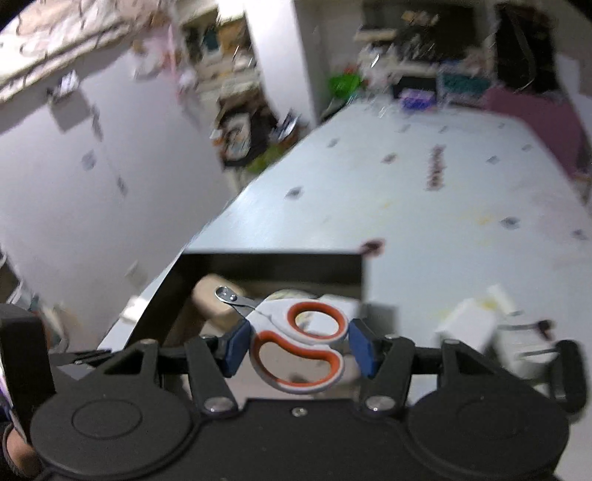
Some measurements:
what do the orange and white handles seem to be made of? plastic
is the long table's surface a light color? yes, it's whitish
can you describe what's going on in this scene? a black gripper is holding a pair of scissors with orange and white handles over a dark open box on a long, light-colored table. a few white and black items sit on the table to the right. the background is blurry, with a pale wall on the left and lots of clutter toward the far end of the room.
If I'm looking through this camera, how far away is the scissors at column 300, row 346? No need to be exact. Say it as you would aloud. One hundred twenty-five millimetres
I want to know how far the scissors at column 300, row 346 is from point column 493, row 435. No need to be exact. Say it as you would aloud. Ninety-seven millimetres
Distance of point column 304, row 207 from the lens? No need to be exact. Say it as you would aloud. Four hundred thirty-five millimetres
